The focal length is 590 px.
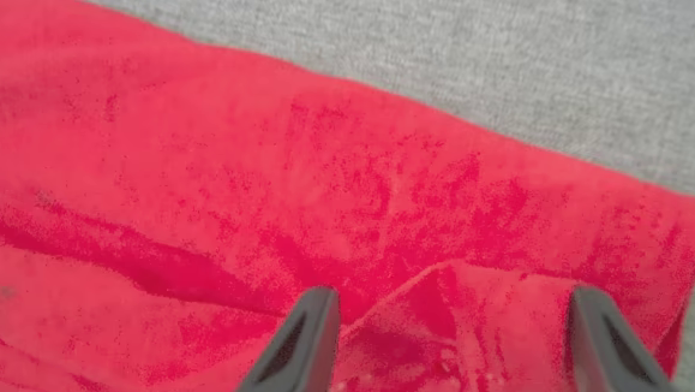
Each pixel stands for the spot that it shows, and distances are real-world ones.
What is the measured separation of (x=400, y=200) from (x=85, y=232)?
0.09 meters

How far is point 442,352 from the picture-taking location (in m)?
0.13

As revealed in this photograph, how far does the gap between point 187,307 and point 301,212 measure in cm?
3.9

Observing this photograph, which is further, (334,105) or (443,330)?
(334,105)

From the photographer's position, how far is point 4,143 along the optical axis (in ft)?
0.60

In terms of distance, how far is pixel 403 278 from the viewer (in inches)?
5.59

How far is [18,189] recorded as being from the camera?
179 millimetres

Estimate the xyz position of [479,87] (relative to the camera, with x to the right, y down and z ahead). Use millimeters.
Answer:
(35, -29, 156)

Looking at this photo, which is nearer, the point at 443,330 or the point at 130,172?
the point at 443,330

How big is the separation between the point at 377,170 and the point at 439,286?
0.113 feet

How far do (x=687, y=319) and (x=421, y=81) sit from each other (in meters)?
0.09

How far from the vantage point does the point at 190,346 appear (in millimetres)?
153

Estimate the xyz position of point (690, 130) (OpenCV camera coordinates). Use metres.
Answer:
(0.087, -0.017, 0.140)

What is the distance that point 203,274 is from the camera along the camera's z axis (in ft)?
0.52

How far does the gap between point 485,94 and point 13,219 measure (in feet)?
0.44

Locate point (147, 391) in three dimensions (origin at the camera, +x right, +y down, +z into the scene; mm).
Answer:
(-50, 49, 152)

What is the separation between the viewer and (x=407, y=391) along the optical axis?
5.23 inches

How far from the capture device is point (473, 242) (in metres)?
0.14

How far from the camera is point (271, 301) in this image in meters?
0.15

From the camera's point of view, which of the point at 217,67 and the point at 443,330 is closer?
the point at 443,330

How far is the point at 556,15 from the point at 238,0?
89mm
